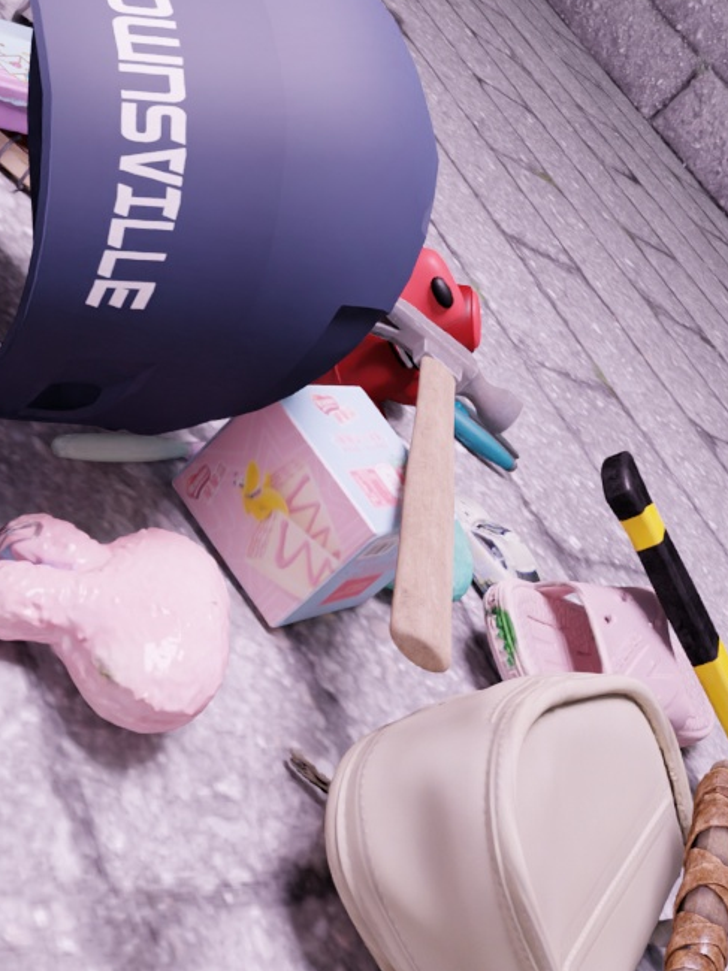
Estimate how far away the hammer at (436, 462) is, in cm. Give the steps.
Opposite edges: (408, 301), (429, 671)
Actual span across the view ≈ 18.8 cm
Span in the image = √((429 − 408)² + (671 − 301)²) = 371 px
Focal length ≈ 1370 px
Depth = focal length × actual span / span in the image = 1370 × 18.8 / 371 = 69.4 cm
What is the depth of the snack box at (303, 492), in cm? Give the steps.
Opposite edges: (239, 417), (364, 603)
Actual span across the view ≈ 11.4 cm
Span in the image = √((364 − 239)² + (603 − 417)²) = 224 px
Depth = focal length × actual span / span in the image = 1370 × 11.4 / 224 = 69.7 cm
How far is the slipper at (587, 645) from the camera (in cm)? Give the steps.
Opposite edges: (484, 614), (705, 697)
Actual span across the view ≈ 14.3 cm
Span in the image = √((705 − 484)² + (697 − 614)²) = 236 px
Depth = focal length × actual span / span in the image = 1370 × 14.3 / 236 = 83.0 cm
